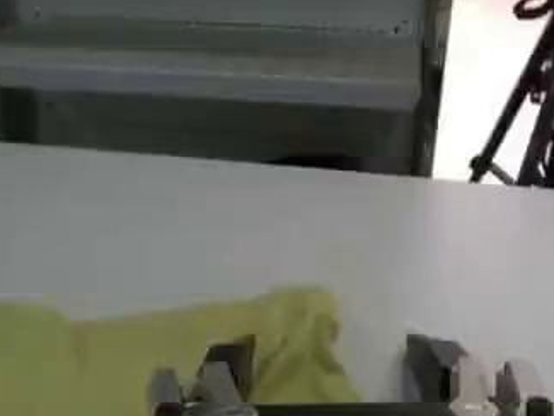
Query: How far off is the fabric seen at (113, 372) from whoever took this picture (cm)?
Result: ~21.9 cm.
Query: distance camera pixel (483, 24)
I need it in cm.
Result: ~108.9 cm.
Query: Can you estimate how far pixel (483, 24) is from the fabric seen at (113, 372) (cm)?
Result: ~107.3 cm.
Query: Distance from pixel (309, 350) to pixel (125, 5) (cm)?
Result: ~117.5 cm.
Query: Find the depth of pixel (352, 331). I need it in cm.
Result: ~23.7 cm.
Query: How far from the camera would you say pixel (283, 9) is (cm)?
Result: ~115.9 cm.
